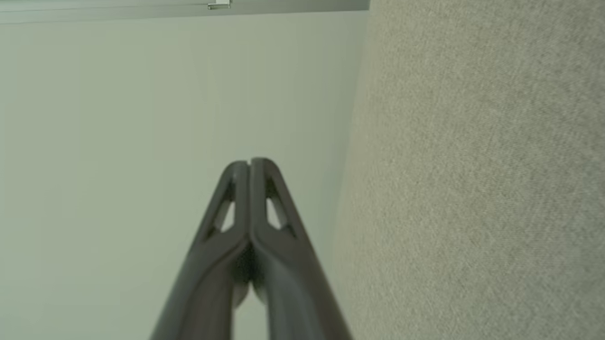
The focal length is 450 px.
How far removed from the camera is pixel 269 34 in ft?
2.10

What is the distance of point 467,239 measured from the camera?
0.765 ft

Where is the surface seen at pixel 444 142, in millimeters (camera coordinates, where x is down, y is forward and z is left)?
(-15, 244, -74)

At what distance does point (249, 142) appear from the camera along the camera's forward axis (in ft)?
2.43

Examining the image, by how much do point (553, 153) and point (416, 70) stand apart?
0.362ft

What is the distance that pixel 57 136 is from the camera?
0.67 meters

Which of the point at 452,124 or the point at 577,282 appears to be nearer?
the point at 577,282

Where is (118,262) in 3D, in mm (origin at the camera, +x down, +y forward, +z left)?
(186, 845, 359)

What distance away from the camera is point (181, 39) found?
24.35 inches

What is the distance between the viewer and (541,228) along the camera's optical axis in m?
0.18

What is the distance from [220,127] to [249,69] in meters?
0.11

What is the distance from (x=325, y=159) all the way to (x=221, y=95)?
0.22m

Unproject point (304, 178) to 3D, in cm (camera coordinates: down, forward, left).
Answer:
(1.6, 80.5, -0.4)

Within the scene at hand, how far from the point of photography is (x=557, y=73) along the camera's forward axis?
0.556 feet

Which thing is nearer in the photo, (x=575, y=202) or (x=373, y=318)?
(x=575, y=202)

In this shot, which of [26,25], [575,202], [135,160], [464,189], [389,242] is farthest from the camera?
[135,160]

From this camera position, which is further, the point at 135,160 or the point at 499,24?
the point at 135,160

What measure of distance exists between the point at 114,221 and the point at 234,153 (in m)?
0.26

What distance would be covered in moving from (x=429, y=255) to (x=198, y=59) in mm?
480

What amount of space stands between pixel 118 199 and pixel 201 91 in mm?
260

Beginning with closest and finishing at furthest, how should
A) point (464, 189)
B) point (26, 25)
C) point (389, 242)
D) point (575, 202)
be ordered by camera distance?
point (575, 202)
point (464, 189)
point (389, 242)
point (26, 25)

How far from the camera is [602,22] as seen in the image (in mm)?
150

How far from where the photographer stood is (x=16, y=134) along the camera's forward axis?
657 millimetres
